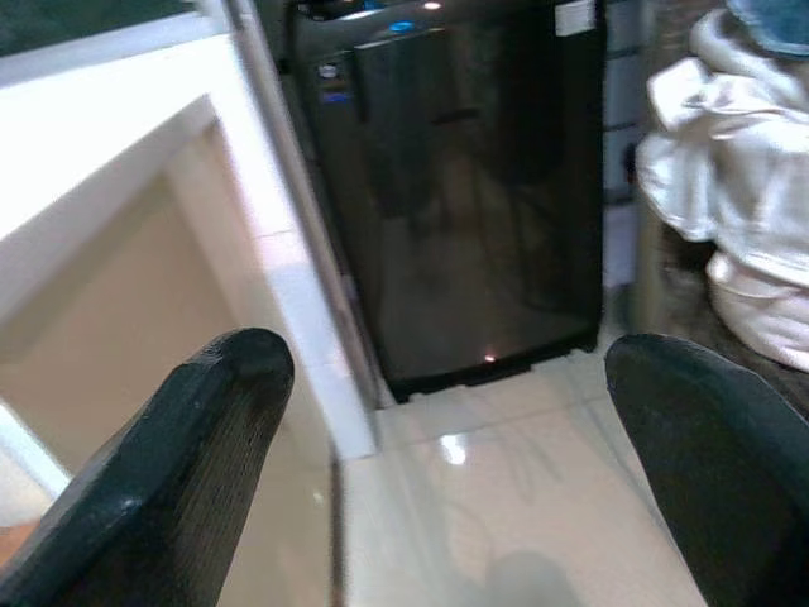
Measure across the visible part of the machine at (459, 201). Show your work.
Actual size: about 58.4 cm
Endpoints: (319, 201), (602, 201)
Size in pixels = 602 - 319 = 283 px
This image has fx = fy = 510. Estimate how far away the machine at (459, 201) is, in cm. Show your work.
Distance from the camera = focal length * actual size / size in pixels = 510 * 58.4 / 283 = 105.2 cm
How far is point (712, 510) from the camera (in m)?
0.07
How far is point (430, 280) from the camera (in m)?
1.10
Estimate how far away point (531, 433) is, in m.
1.02
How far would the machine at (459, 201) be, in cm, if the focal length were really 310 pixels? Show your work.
Distance from the camera = focal length * actual size / size in pixels = 310 * 58.4 / 283 = 64.0 cm
